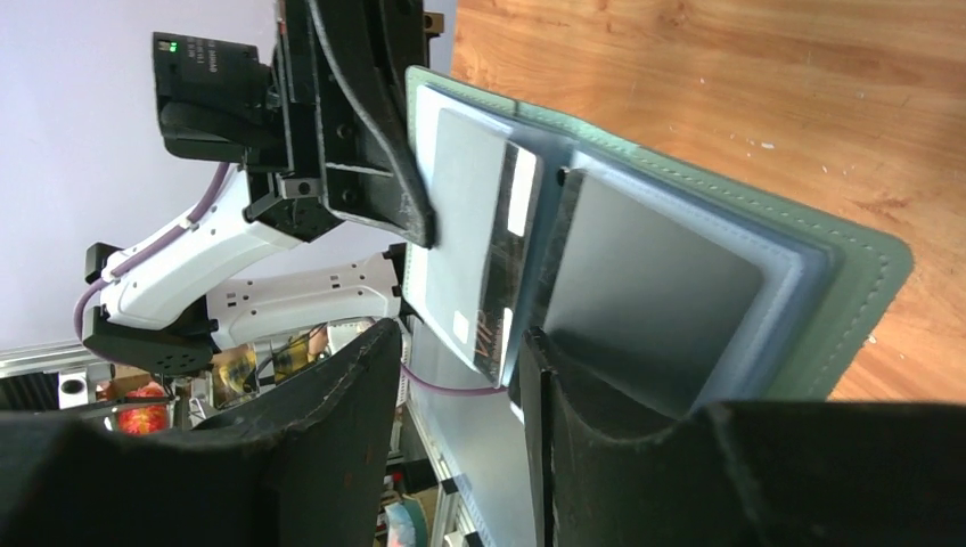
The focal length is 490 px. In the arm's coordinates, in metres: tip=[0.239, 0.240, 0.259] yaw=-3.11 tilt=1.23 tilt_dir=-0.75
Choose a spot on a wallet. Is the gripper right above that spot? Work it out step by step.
Wallet: pixel (705, 287)
Going straight down, the gripper lands at: (880, 270)
Offset right in the image ≈ 0.063 m (measured parallel to the ground, though from here the point appears left of the landing spot)
Offset up in the image ≈ 0.021 m (measured parallel to the ground, though from here the point appears below the landing spot)
Image right, in the arm's axes = (cos(yaw), sin(yaw)) = (cos(-3.11), sin(-3.11)) = (-1.000, -0.032)
Image up, in the arm's axes = (-sin(yaw), cos(yaw)) = (0.032, -1.000)
Move = offset right * image right + offset up * image up = 0.063 * (-1.000, -0.032) + 0.021 * (0.032, -1.000) = (-0.062, -0.023) m
New position = tip + move = (0.239, 0.240) + (-0.062, -0.023) = (0.177, 0.217) m
Length of the move = sqrt((-0.062)^2 + (-0.023)^2) = 0.066 m
Lined up (within 0.02 m)? 0.066 >= 0.02, so no
